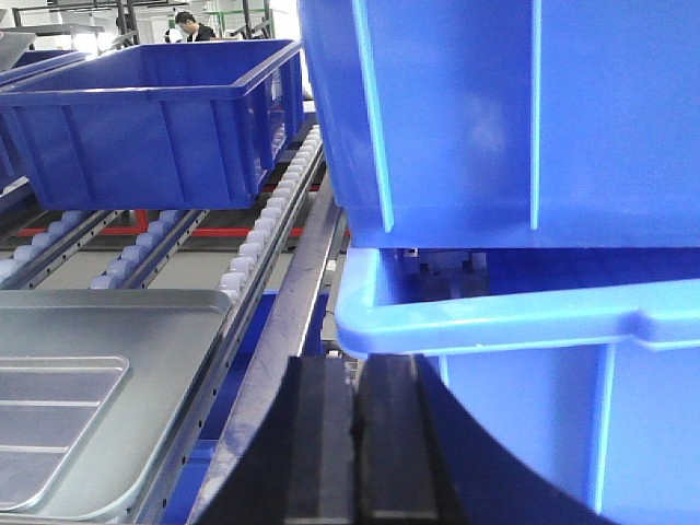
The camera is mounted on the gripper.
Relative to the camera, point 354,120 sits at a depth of 0.264 meters.
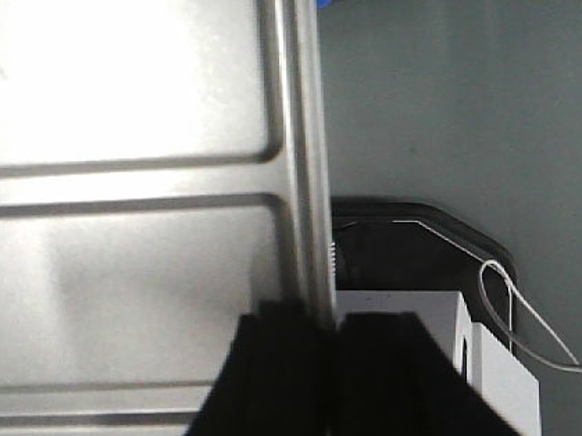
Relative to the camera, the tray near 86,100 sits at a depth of 0.128 meters.
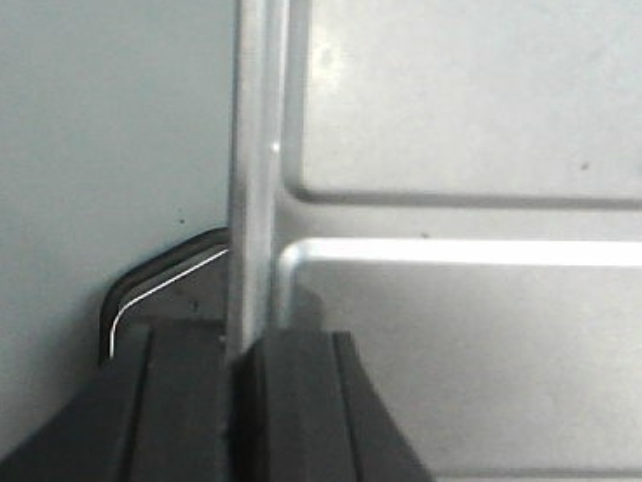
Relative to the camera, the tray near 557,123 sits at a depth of 0.138 meters.
